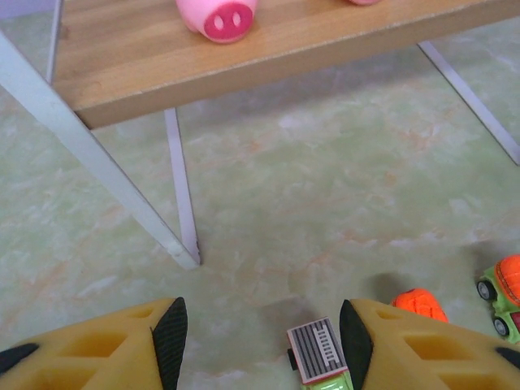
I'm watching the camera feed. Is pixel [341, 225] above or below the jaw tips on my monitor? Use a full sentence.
In the image, pixel [341, 225] is above the jaw tips.
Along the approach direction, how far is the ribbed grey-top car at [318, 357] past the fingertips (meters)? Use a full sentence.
The approach-axis offset between the TCP and the ribbed grey-top car at [318, 357] is 0.041 meters.
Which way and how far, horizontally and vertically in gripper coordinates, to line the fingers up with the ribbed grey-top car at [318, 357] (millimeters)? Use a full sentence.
To line the gripper up with the ribbed grey-top car at [318, 357] in its own frame, it should move 31 millimeters right and 91 millimeters down.
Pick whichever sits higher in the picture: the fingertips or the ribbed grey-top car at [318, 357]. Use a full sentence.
The fingertips are higher in the picture.
